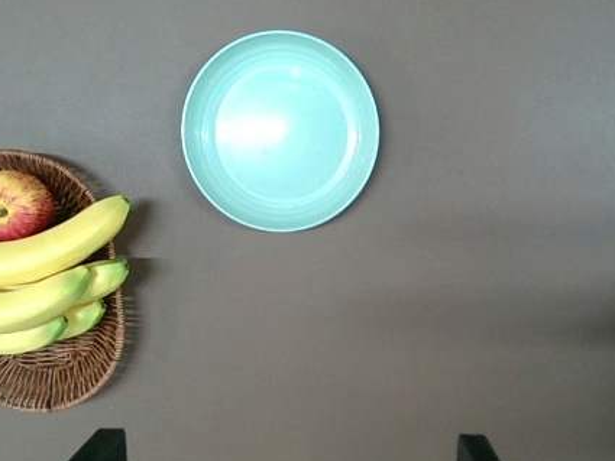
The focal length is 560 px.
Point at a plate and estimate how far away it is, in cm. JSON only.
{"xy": [281, 116], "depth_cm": 57.7}
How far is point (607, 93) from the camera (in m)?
0.576
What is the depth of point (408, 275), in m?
0.608
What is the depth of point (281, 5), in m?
0.565
